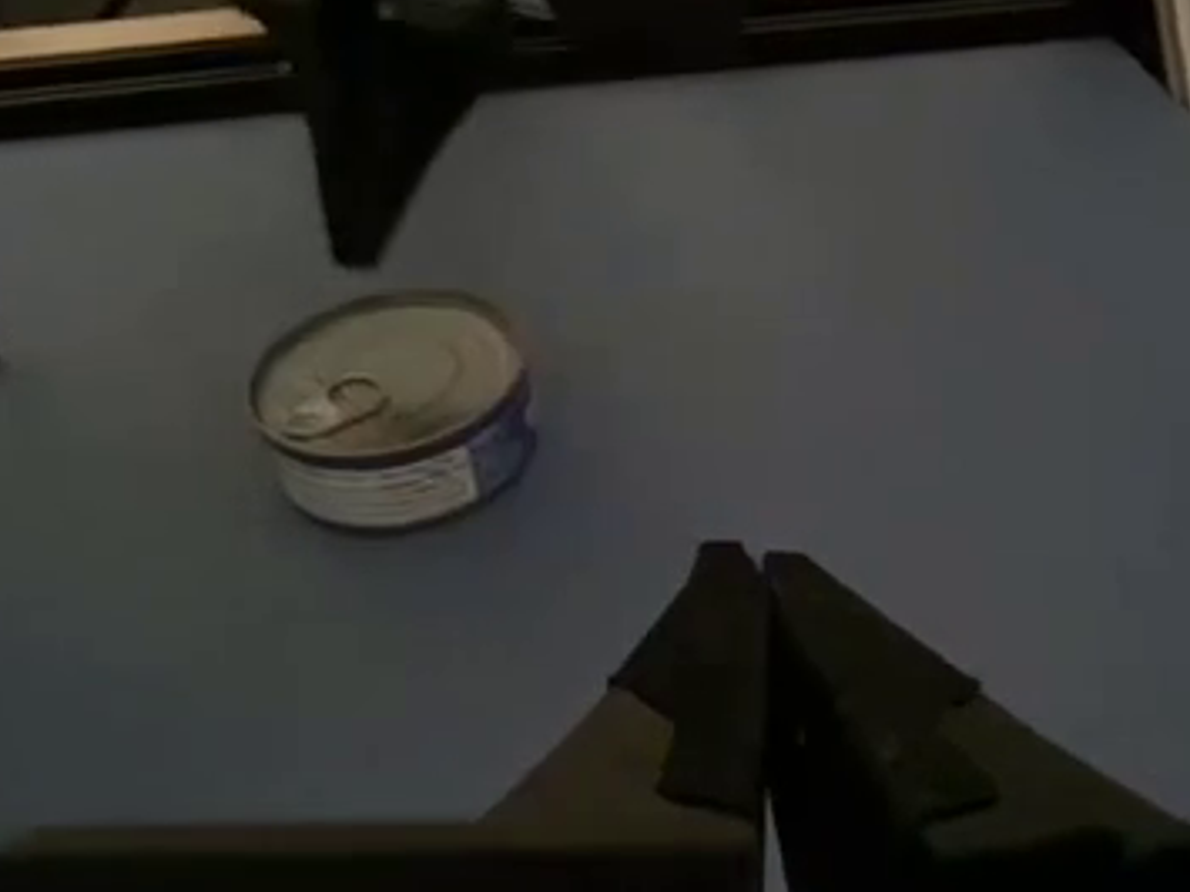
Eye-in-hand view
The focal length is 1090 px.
<question>Estimate the tin's real width, not how big it looks in the image.
1. 5 in 2. 3 in</question>
<answer>2.</answer>
<question>What's the distance from my viewpoint to the tin?
1. 7 in 2. 13 in 3. 4 in</question>
<answer>2.</answer>
